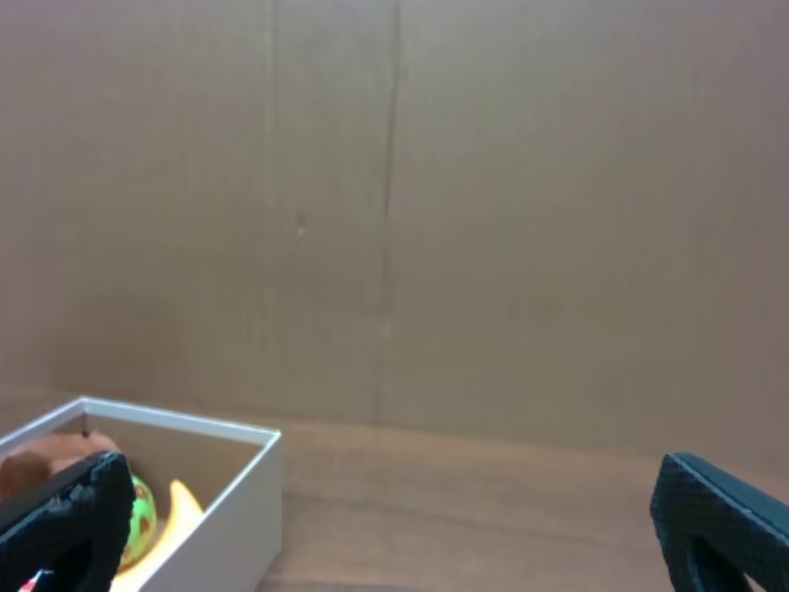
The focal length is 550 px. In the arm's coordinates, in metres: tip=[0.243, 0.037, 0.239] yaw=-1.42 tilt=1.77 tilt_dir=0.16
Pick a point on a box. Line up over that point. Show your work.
Box: pixel (218, 455)
Where the gripper would land: below the image
Gap right in the image ≈ -0.129 m
Gap up in the image ≈ 0.310 m
Image right, in the arm's axes = (cos(yaw), sin(yaw)) = (cos(-1.42), sin(-1.42)) = (0.150, -0.989)
Image up, in the arm's axes = (-sin(yaw), cos(yaw)) = (0.989, 0.150)
Move = gap right · image right + gap up · image up = -0.129 · (0.150, -0.989) + 0.310 · (0.989, 0.150) = (0.287, 0.174) m
Goal = tip + move = (0.243, 0.037) + (0.287, 0.174) = (0.530, 0.211) m
Distance to move = √(0.287² + 0.174²) = 0.336 m
Lined up before the move (within 0.02 m)? 0.336 ≥ 0.02, so no
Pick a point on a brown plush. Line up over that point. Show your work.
Brown plush: pixel (34, 462)
Where the gripper would land: below the image
Gap right in the image ≈ -0.231 m
Gap up in the image ≈ 0.242 m
Image right, in the arm's axes = (cos(yaw), sin(yaw)) = (cos(-1.42), sin(-1.42)) = (0.150, -0.989)
Image up, in the arm's axes = (-sin(yaw), cos(yaw)) = (0.989, 0.150)
Move = gap right · image right + gap up · image up = -0.231 · (0.150, -0.989) + 0.242 · (0.989, 0.150) = (0.205, 0.265) m
Goal = tip + move = (0.243, 0.037) + (0.205, 0.265) = (0.448, 0.302) m
Distance to move = √(0.205² + 0.265²) = 0.335 m
Lined up before the move (within 0.02 m)? 0.335 ≥ 0.02, so no
